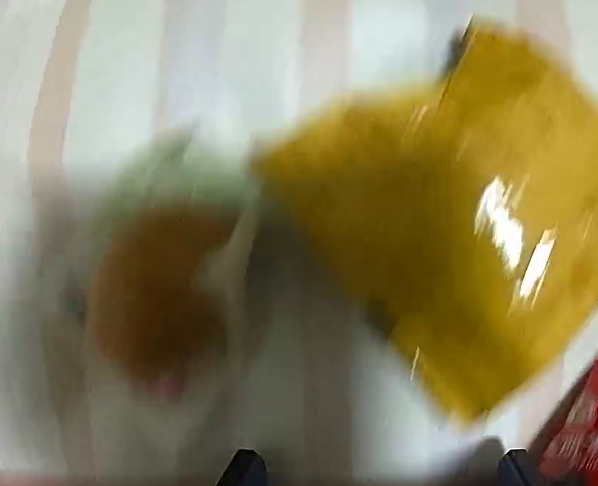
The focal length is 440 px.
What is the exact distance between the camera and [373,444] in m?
0.111

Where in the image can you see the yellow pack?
[469, 220]

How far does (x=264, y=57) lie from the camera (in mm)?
116

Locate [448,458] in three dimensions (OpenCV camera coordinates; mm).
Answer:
(42, 61, 110)

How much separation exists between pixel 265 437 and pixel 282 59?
10.3 centimetres

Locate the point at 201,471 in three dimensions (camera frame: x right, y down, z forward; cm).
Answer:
(-3.0, 6.3, 11.2)

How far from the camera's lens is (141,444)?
0.370ft

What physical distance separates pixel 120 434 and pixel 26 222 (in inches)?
2.73

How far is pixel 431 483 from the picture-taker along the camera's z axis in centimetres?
11.0

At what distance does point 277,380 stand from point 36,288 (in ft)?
0.255

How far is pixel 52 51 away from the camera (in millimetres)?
118

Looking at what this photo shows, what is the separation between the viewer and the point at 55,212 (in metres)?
0.116

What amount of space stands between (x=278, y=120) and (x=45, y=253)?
0.250ft

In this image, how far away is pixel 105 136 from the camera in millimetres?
117

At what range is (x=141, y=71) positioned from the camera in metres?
0.116
